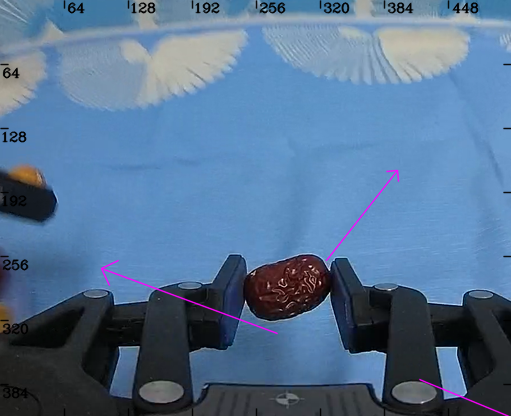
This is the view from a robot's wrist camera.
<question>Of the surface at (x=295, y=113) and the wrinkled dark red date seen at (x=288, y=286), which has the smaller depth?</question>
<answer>the wrinkled dark red date seen at (x=288, y=286)</answer>
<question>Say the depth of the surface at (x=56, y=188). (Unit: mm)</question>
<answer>392mm</answer>
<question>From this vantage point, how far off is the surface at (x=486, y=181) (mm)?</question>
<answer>320mm</answer>
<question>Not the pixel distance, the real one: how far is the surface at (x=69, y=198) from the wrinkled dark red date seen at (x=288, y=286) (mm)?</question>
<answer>310mm</answer>
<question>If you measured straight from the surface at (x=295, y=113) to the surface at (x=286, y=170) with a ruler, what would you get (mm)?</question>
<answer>85mm</answer>
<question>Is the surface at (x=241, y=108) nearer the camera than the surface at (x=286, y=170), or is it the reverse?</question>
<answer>the surface at (x=286, y=170)</answer>
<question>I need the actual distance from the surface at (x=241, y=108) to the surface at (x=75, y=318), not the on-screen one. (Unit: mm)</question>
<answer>376mm</answer>
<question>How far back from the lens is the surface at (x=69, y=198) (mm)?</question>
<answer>379mm</answer>
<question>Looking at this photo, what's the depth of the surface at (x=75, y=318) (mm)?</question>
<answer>89mm</answer>
